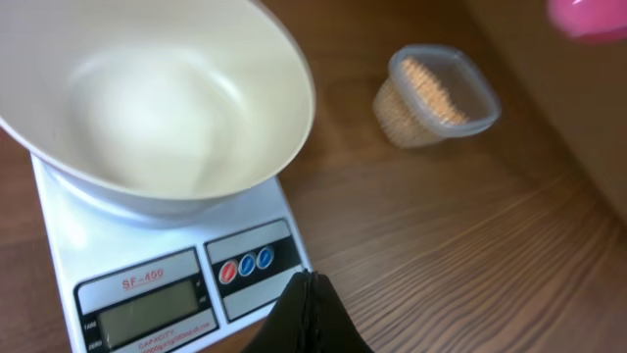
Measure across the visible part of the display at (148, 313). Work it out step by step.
Real span ≈ 1.9 cm
Opposite edges: (142, 297), (154, 328)
Apparent span = √((154 - 142)² + (328 - 297)²) = 33 px
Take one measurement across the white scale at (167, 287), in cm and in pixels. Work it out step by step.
Real span ≈ 16.0 cm
Opposite edges: (52, 254), (306, 254)
Apparent span = 306 - 52 = 254 px
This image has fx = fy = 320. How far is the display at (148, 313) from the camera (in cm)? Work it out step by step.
Depth = focal length × real span / apparent span = 320 × 1.9 / 33 = 18.4 cm
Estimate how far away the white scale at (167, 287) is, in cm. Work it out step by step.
Depth = focal length × real span / apparent span = 320 × 16.0 / 254 = 20.2 cm
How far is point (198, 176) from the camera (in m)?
0.217
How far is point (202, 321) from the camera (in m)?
0.199
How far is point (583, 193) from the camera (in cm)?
60.1
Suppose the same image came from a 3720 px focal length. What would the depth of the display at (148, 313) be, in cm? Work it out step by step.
Depth = focal length × real span / apparent span = 3720 × 1.9 / 33 = 214.2 cm
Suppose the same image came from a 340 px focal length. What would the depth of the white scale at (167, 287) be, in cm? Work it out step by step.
Depth = focal length × real span / apparent span = 340 × 16.0 / 254 = 21.4 cm
